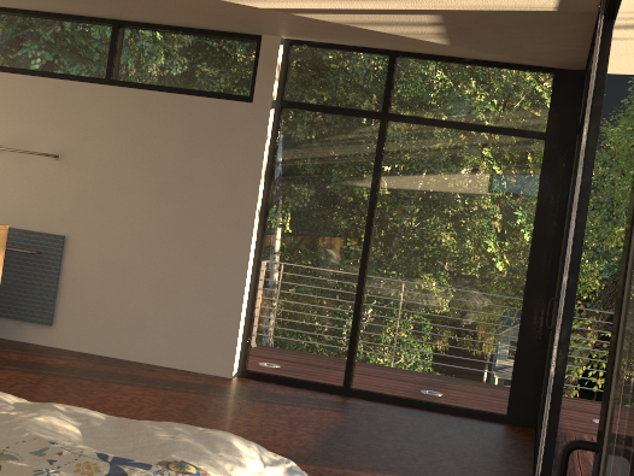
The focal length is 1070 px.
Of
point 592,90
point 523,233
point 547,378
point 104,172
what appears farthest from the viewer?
point 104,172

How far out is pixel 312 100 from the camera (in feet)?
25.2

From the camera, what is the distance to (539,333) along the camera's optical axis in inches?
288

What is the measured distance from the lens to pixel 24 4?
7.45 meters

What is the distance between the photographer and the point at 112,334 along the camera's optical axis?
787 centimetres

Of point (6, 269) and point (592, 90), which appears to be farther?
point (6, 269)

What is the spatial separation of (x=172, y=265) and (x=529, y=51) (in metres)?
2.99

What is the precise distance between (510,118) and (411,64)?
801mm

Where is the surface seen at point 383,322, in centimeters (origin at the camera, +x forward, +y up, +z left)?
(756, -60, -47)

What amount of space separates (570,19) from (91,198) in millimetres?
3892

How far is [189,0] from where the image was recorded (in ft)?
17.6

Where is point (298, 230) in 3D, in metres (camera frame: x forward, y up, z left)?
(7.69, 0.05, 0.13)

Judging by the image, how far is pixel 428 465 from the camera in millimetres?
5743

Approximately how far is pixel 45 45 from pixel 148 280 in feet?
6.48

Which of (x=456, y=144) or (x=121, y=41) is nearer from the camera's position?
(x=456, y=144)

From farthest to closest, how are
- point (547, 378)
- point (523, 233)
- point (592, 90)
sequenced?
point (523, 233) > point (547, 378) > point (592, 90)

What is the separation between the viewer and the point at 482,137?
24.3ft

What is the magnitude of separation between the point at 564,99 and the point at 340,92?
158cm

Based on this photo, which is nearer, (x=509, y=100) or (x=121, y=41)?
(x=509, y=100)

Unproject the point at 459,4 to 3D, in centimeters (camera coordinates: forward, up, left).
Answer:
(524, 116, -71)

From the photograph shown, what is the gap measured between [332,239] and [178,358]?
141 cm

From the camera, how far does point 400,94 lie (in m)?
7.54

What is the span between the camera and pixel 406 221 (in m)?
7.53
